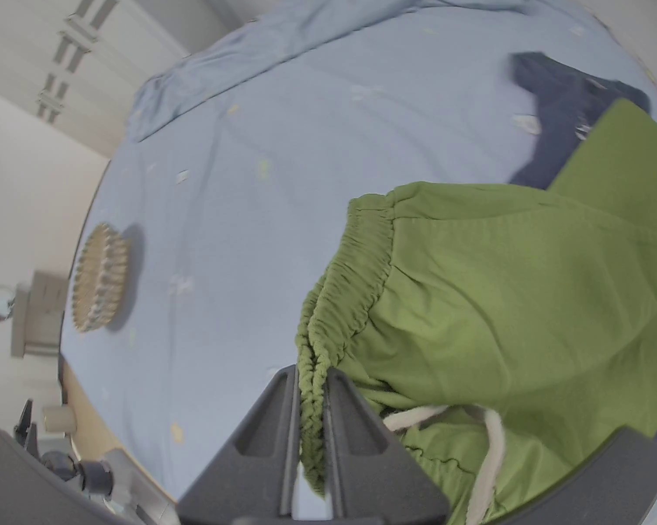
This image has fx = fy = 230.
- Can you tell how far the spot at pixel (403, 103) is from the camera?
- Maybe 0.262 m.
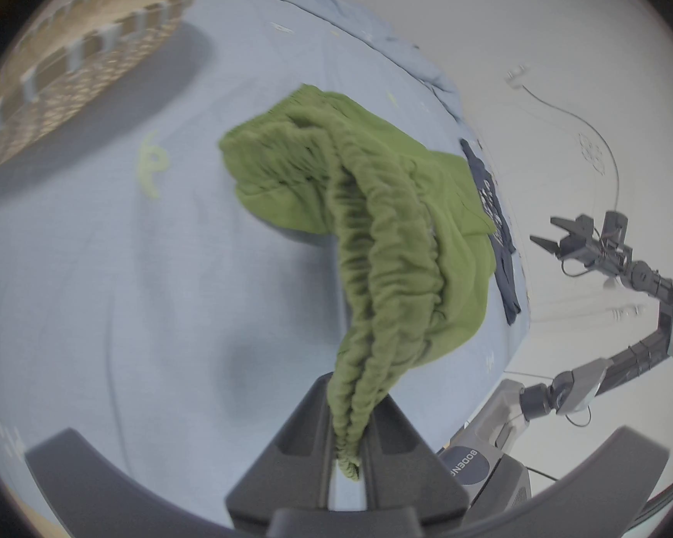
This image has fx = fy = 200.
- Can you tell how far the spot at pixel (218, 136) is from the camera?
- Maybe 0.121 m.
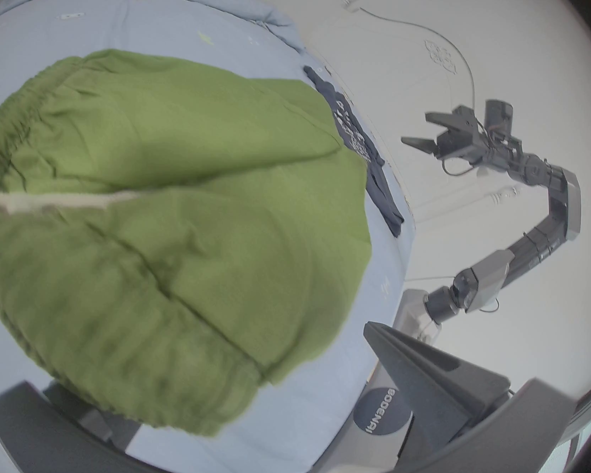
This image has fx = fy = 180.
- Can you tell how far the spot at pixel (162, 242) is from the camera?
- Maybe 0.082 m.
